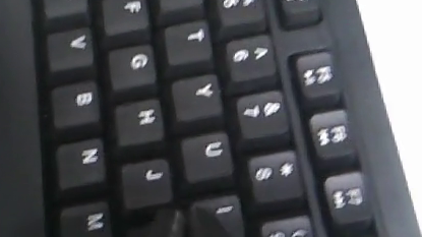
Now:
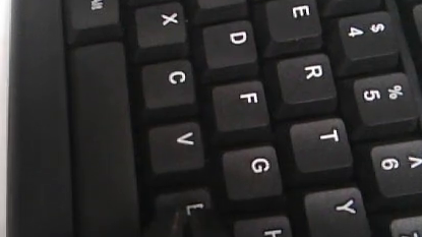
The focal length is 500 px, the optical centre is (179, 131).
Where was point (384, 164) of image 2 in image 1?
[236, 54]
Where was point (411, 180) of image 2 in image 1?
[255, 66]
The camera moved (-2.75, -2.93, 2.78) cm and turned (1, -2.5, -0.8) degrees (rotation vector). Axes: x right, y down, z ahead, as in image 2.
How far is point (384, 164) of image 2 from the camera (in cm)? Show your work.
In image 1: (236, 54)
Lens distortion: small
With the camera's turn undone = (236, 54) rotated by (-1, 2.5, 0.8) degrees = (259, 63)
Parallax in x = 259 - 384 = -125 px
Pixels from centre = 259 - 179 = 80 px
Depth = (focal length × move right - pixels from centre × move ahead) / parallax = (500 × (-2.75) - 80 × 2.78) / (-125) = (-1375 - 222.4) / (-125) = -1597.4 / (-125) = 12.8 cm
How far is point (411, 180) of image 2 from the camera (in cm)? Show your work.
In image 1: (255, 66)
Lens distortion: small
With the camera's turn undone = (255, 66) rotated by (-1, 2.5, 0.8) degrees = (278, 76)
Parallax in x = 278 - 411 = -133 px
Pixels from centre = 278 - 179 = 99 px
Depth = (focal length × move right - pixels from centre × move ahead) / parallax = (500 × (-2.75) - 99 × 2.78) / (-133) = (-1375 - 275.22) / (-133) = -1650.22 / (-133) = 12.4 cm
